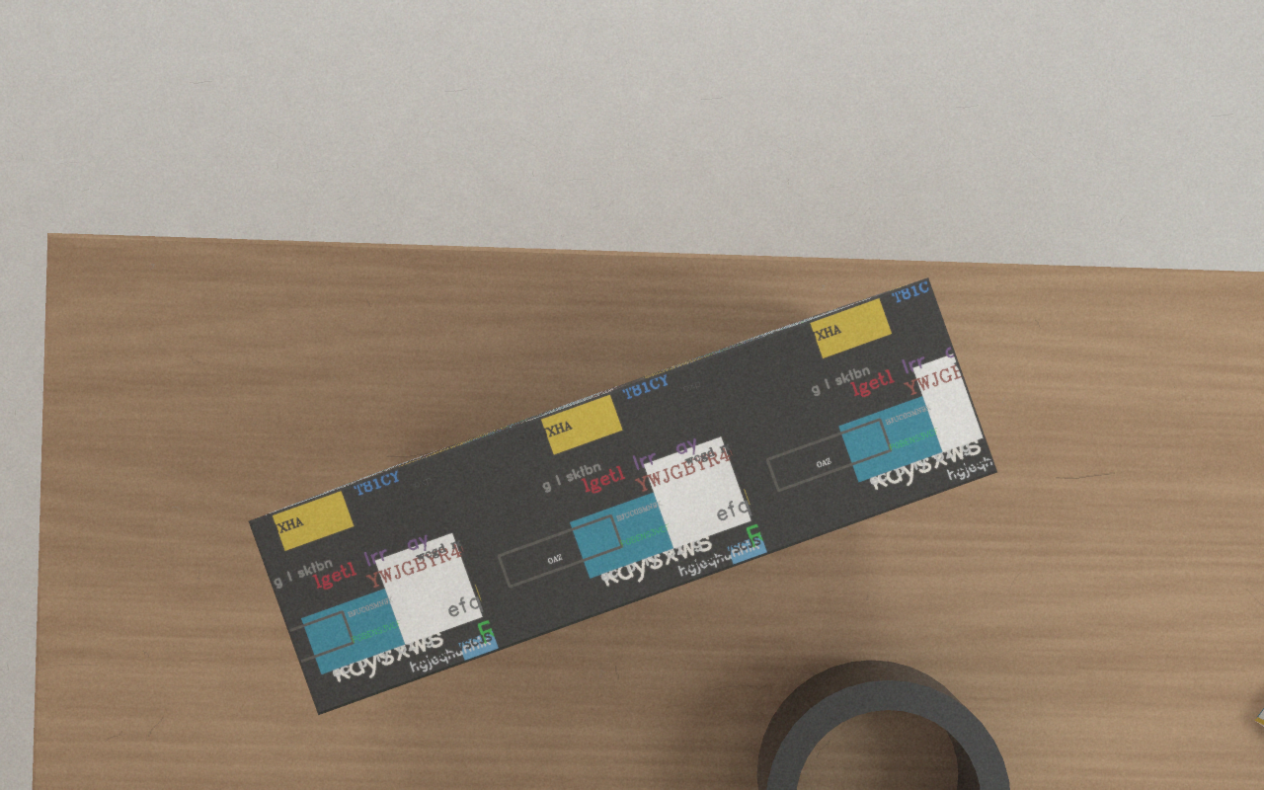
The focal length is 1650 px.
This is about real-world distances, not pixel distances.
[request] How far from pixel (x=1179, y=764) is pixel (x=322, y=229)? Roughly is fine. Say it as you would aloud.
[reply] Thirty-seven inches
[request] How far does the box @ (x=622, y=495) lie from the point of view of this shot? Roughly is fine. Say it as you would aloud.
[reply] Eighteen inches
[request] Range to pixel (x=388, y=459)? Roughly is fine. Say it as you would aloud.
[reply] Twenty-eight inches
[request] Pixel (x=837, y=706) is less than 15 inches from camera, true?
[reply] Nope
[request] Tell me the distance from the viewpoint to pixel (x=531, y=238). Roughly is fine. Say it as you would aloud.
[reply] Fifty-seven inches
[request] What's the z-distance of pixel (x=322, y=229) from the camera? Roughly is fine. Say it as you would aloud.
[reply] Fifty-seven inches
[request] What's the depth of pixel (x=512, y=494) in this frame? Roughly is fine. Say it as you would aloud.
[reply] Eighteen inches
